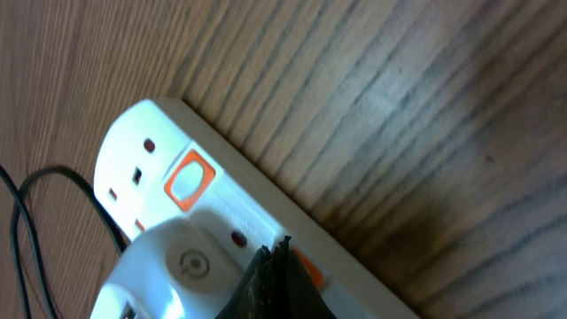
Question: Depth of pixel x=83, y=208 from the viewer?
Answer: 20.8cm.

Question: camera-to-pixel x=63, y=36 minus camera-to-pixel x=304, y=227?
Answer: 7.2cm.

Question: Guess how far pixel x=495, y=266 is from the lens.
Answer: 8.8cm.

Question: Distance of pixel x=304, y=227 relative to pixel x=497, y=105?
Answer: 7.1cm.

